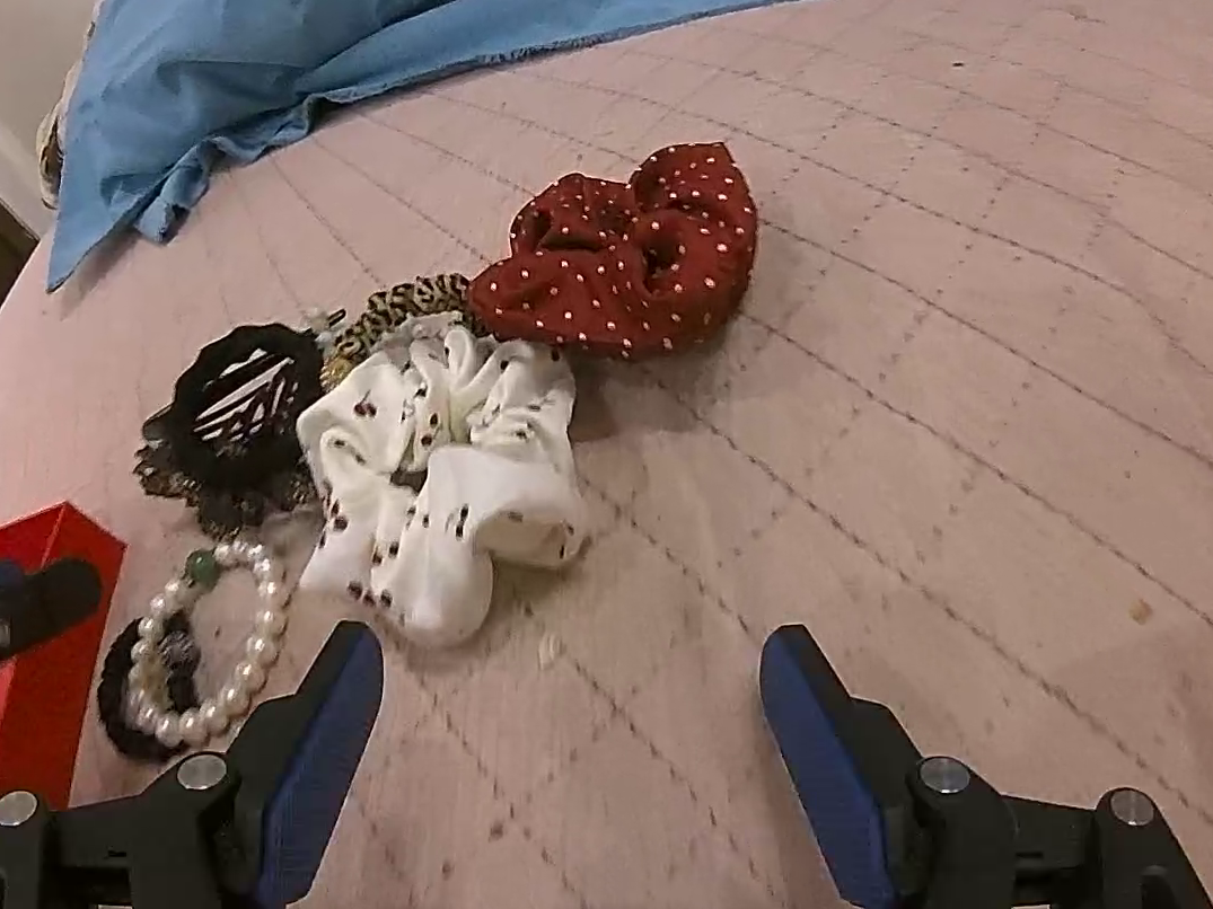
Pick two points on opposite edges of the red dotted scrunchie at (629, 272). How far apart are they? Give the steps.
Physical size: about 8.2 cm
Edges: (464, 309), (759, 226)
Size in pixels = sqrt((759 - 464)^2 + (309 - 226)^2) = 306 px
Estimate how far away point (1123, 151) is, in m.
0.162
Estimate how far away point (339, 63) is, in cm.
41.9
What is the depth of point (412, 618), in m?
0.150
